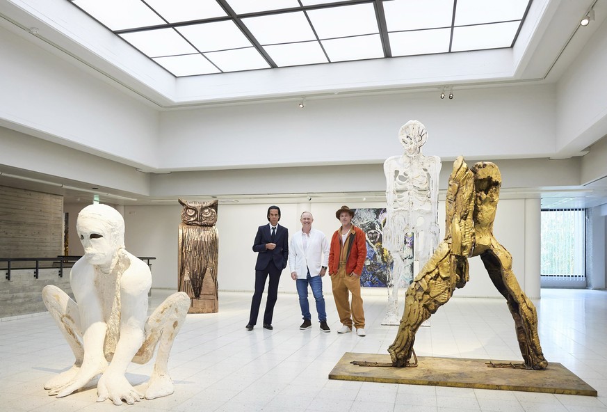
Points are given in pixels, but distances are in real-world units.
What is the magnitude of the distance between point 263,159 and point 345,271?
16.0 ft

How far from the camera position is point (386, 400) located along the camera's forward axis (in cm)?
376

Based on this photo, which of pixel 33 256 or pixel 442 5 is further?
pixel 33 256

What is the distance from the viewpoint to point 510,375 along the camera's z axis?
4.34 m

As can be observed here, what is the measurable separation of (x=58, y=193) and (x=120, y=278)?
1039cm

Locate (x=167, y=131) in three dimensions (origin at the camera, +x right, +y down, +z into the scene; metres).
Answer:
(-3.17, -1.74, 11.62)

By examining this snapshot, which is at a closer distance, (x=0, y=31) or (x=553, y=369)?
(x=553, y=369)

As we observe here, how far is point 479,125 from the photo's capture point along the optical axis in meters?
9.85

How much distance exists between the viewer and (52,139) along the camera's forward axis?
866 centimetres

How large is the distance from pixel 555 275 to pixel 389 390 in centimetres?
1688

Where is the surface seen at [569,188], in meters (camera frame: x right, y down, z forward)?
(5.76, -0.38, 10.85)

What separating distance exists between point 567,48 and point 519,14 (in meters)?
0.91

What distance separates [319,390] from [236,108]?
322 inches

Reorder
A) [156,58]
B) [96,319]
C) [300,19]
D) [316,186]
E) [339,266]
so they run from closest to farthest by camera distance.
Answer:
[96,319] < [339,266] < [300,19] < [156,58] < [316,186]

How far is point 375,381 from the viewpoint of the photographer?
14.0 feet

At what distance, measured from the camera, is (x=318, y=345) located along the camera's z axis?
603 centimetres

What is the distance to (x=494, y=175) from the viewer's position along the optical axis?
15.3 ft

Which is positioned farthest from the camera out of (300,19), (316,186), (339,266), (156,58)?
(316,186)

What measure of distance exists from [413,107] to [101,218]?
7.61 meters

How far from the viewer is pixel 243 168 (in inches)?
453

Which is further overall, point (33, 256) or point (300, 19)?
point (33, 256)

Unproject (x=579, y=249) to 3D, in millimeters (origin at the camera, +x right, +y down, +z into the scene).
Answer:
(10099, 1590, 18297)

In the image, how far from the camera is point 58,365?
16.2ft
